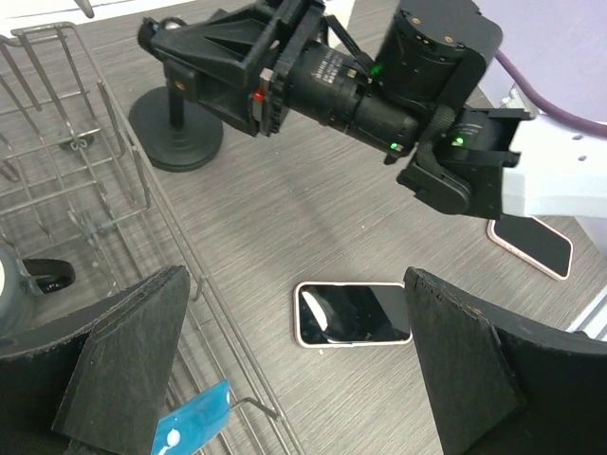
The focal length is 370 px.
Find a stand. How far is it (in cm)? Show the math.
Pixel: (180, 136)
Edges: (131, 110), (213, 157)
Size in pixels = √((213 - 131)² + (157 - 110)²) = 95 px
True size ≈ 11.1 cm
Depth = focal length × true size / size in pixels = 370 × 11.1 / 95 = 43.2 cm
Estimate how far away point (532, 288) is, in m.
0.557
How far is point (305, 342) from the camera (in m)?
0.420
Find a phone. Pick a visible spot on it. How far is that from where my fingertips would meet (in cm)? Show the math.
Where the fingertips would meet: pixel (295, 275), depth ≈ 14.9 cm
Phone: pixel (338, 315), depth ≈ 44.2 cm
Forward = object depth - fingertip depth = 44.2 - 14.9 = 29.3 cm
Right of the fingertips ≈ 4.3 cm
Down from the fingertips ≈ 8.3 cm
Total distance = √(forward² + right² + down²) = √(29.3² + 4.3² + 8.3²) = 30.8 cm
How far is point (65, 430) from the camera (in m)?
0.071
